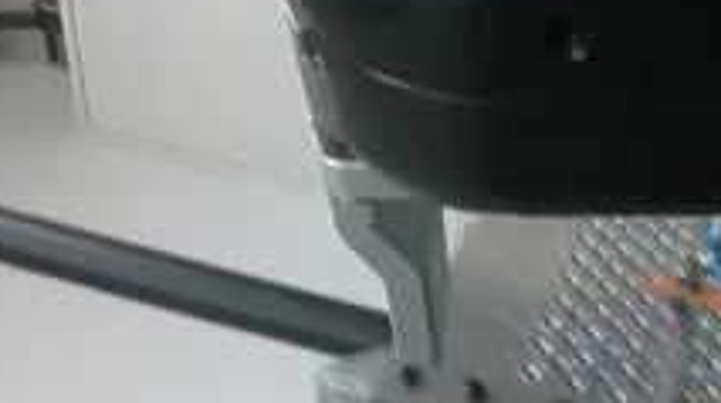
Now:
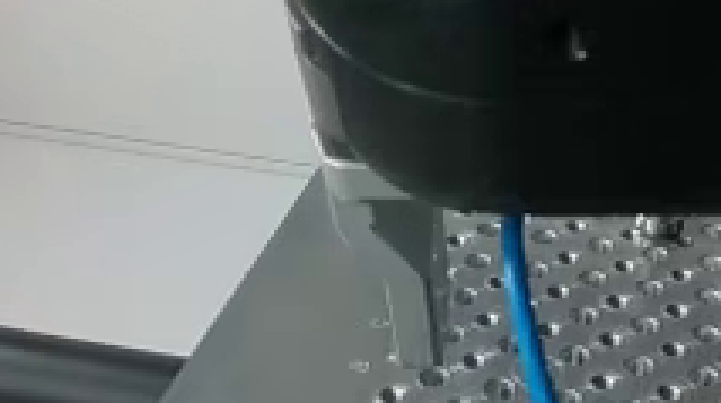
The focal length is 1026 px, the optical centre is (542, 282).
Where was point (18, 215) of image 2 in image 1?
[140, 218]
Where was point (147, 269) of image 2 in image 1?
hidden
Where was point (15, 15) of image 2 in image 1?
[156, 46]
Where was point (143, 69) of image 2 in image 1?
[261, 103]
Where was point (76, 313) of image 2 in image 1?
hidden
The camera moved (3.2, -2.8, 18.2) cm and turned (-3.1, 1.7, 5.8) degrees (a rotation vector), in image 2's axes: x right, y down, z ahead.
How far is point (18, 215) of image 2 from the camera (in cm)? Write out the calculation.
In image 1: (140, 218)
Lens distortion: small
Without the rotation = (140, 218) rotated by (3.1, -1.7, -5.8) degrees = (96, 204)
Shift in x = 96 − 18 = 78 px
Pixels from centre = 96 − 542 = -446 px
Depth = (focal length × move right − pixels from centre × move ahead) / shift = (1026 × 3.2 − (-446) × 18.2) / 78 = (3283.2 − (-8117.2)) / 78 = 11400.4 / 78 = 146.2 cm
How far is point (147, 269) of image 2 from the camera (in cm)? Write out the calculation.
In image 1: hidden, so can't triangulate
Depth ≈ 141.3 cm
